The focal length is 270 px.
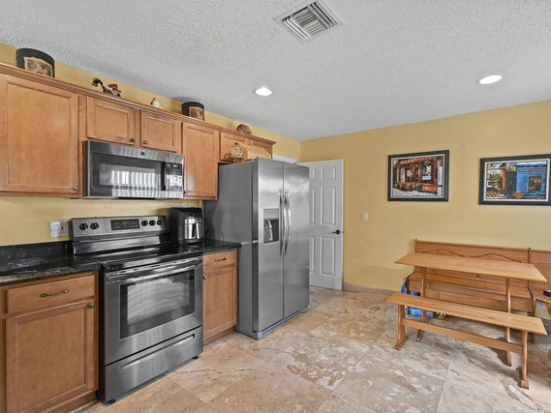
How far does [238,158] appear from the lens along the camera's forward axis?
320cm

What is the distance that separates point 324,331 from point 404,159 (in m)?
2.60

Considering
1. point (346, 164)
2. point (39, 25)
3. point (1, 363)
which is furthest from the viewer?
point (346, 164)

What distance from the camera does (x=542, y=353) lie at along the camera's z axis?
96.8 inches

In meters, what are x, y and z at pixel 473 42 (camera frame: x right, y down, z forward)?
(1.40, -1.17, 1.90)

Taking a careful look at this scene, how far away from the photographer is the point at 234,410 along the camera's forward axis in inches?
72.6

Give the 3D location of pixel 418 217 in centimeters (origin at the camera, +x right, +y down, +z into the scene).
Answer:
(201, 15, 377)

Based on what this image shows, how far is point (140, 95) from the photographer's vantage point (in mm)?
2770

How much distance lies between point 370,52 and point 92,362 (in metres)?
2.98

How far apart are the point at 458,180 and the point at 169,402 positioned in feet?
12.7

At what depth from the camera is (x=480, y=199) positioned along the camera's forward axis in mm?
3313

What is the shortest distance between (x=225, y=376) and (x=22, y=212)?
1983 mm

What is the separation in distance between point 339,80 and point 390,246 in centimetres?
255

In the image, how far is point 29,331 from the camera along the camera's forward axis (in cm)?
162

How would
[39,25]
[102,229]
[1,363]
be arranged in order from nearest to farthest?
[1,363] < [39,25] < [102,229]

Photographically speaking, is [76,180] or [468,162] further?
[468,162]

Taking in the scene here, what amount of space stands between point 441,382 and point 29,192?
3308 millimetres

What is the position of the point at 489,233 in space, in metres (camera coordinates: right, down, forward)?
(2.63, 0.33, 3.28)

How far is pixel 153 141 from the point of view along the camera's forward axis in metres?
2.56

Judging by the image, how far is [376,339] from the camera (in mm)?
2778

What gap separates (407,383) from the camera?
2087mm

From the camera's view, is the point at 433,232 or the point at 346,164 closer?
the point at 433,232
